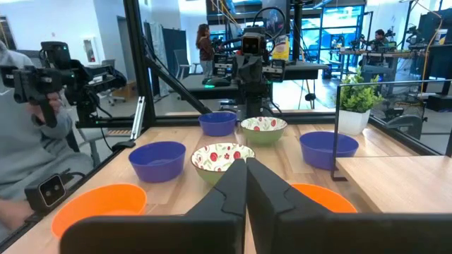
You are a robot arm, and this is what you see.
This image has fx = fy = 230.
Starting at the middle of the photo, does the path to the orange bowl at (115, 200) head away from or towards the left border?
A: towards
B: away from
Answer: A: towards
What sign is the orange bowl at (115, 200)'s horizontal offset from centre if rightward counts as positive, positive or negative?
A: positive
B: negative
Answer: B: negative
